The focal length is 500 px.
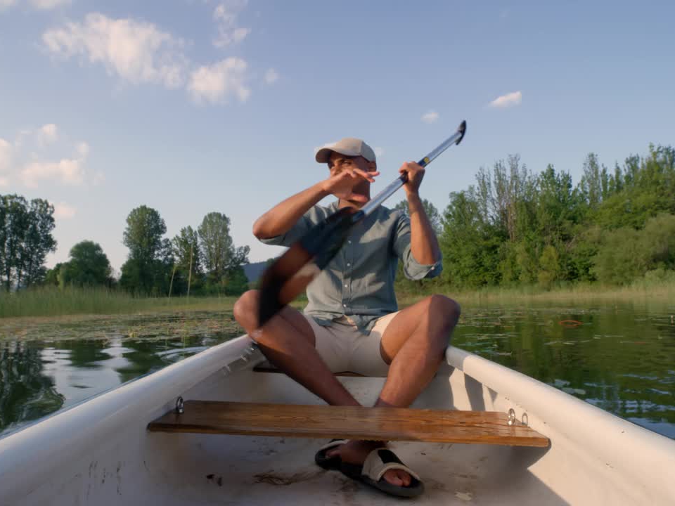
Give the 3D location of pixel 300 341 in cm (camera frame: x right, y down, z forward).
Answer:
(-12, 28, 157)

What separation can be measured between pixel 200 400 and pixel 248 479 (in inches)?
9.7

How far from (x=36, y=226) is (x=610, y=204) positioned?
3529 cm

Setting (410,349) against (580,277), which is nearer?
(410,349)

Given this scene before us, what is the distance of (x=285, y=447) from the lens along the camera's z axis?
157 cm

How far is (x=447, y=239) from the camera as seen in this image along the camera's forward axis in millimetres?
26242

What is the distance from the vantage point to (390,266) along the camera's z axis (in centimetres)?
190

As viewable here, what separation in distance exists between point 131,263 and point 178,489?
36773 mm

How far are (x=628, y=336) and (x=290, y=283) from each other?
4.19m

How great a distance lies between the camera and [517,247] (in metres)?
23.1

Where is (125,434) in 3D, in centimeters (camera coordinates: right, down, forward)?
(-43, 37, 101)

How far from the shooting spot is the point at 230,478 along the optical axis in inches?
52.1

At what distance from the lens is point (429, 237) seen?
1.67m

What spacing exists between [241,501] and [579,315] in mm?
7587

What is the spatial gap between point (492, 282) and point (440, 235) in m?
4.31

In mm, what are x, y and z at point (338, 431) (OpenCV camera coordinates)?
(2, 388, 1082)

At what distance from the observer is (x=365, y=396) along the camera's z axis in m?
1.88

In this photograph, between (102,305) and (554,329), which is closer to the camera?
(554,329)

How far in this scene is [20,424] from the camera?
6.51 feet

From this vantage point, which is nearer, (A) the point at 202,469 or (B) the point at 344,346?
(A) the point at 202,469

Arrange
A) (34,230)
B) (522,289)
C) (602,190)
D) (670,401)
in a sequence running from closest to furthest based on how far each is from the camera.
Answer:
(670,401), (522,289), (602,190), (34,230)

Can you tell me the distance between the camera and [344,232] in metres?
1.55

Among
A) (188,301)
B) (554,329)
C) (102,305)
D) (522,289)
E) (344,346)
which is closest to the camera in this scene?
(344,346)
